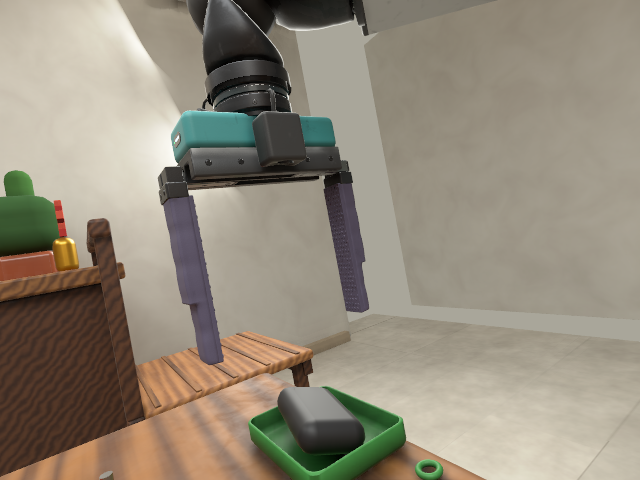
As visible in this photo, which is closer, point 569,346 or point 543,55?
point 569,346

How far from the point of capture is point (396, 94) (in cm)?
403.1

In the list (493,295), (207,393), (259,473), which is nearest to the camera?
(259,473)

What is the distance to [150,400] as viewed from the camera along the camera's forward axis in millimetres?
1207

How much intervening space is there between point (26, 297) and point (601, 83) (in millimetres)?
3556

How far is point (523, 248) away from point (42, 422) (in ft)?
11.149

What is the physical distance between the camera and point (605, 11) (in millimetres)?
2446

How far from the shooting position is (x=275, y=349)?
5.064 ft

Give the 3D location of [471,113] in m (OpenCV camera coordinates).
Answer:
(1.417, -1.183, 3.341)

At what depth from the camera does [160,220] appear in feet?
8.642

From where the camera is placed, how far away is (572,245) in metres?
2.821

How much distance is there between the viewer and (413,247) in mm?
4163

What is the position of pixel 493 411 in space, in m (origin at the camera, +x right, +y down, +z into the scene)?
(0.842, 0.833, 1.734)

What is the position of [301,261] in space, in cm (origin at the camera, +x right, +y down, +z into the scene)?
(-16.9, 19.6, 325.5)

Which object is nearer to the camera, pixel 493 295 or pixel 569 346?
pixel 569 346

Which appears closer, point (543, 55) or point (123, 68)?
point (123, 68)

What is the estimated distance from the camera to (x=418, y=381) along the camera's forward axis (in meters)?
2.212

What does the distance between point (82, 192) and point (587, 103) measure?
11.837 ft

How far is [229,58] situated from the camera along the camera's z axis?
26.9cm

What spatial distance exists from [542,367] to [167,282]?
8.256 ft

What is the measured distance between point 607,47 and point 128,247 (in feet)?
11.815

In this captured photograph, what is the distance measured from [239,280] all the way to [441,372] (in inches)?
64.98

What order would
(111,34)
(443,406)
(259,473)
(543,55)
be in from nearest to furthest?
(259,473)
(443,406)
(111,34)
(543,55)
